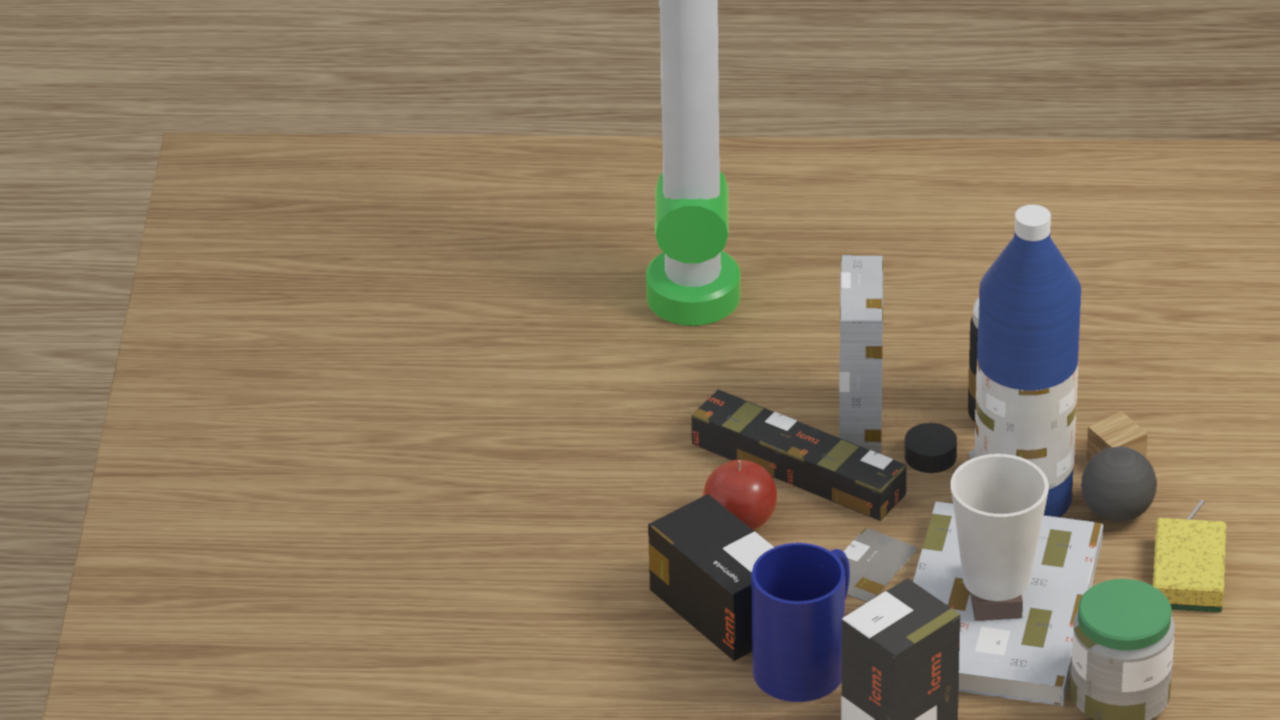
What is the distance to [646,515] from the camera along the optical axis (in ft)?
13.956

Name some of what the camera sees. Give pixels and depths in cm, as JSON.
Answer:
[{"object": "mug", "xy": [798, 620], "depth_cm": 399.9}, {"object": "card", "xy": [874, 562], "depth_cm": 419.5}]

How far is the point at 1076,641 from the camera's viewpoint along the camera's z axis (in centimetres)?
399.8

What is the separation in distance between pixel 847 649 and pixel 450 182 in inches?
34.69

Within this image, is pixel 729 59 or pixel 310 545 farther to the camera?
pixel 729 59

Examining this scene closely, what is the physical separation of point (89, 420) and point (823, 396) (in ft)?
4.702

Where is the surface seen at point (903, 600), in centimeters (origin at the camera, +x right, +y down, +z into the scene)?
(21.8, 19.9, 396.3)

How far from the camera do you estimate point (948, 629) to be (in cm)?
394.7

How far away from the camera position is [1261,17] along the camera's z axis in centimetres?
615.9

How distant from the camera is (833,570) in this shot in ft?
13.265

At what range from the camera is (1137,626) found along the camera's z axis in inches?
156.40

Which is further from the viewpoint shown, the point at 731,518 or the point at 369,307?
the point at 369,307

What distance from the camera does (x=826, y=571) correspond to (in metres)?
4.053

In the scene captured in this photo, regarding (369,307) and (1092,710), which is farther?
(369,307)

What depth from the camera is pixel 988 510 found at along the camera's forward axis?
410.4 cm

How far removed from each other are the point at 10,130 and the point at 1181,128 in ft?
4.824

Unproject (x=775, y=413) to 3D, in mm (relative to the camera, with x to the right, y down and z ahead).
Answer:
(122, 48, 4305)

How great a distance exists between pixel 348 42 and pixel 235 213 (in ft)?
5.123
